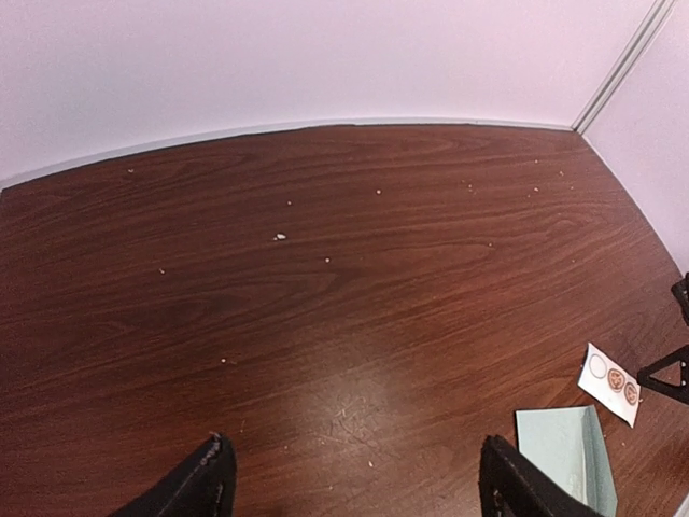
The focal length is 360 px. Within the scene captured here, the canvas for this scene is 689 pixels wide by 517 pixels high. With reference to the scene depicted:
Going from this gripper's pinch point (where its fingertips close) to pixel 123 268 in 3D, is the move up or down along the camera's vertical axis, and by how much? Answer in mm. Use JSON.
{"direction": "up", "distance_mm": 54}

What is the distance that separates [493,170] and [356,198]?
245 mm

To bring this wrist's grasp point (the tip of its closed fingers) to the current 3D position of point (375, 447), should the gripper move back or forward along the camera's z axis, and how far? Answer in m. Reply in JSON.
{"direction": "forward", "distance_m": 0.188}

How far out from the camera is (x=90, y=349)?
264mm

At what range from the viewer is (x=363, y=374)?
1.032ft

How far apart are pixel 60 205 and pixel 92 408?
0.817 ft

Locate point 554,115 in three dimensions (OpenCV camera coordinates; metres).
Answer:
(0.455, -0.348, 0.686)

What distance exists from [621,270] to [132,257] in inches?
26.66

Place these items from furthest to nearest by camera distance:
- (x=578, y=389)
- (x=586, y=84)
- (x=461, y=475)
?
(x=586, y=84), (x=578, y=389), (x=461, y=475)

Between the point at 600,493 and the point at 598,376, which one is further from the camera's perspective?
the point at 598,376

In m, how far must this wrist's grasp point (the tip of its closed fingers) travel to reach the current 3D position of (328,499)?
0.206

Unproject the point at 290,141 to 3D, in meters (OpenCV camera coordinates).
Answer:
(-0.085, -0.169, 0.455)

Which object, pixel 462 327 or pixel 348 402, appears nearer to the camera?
pixel 348 402

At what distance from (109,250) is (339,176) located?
281mm

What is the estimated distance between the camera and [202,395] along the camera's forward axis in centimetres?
27.3

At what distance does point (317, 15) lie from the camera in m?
0.363

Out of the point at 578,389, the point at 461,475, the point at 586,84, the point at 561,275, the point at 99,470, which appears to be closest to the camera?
the point at 99,470

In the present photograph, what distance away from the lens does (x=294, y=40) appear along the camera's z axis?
382mm

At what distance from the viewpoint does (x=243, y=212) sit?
379mm

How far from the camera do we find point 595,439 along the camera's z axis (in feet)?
1.036

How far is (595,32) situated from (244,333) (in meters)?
0.795

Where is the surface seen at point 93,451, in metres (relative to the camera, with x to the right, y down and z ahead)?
(-0.217, 0.151, 0.221)

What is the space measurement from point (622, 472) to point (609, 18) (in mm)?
773

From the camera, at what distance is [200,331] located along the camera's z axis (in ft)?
0.990

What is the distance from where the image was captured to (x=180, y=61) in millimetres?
346

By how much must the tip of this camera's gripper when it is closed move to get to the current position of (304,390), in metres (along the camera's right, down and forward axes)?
(-0.044, 0.050, 0.203)

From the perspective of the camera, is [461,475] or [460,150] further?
[460,150]
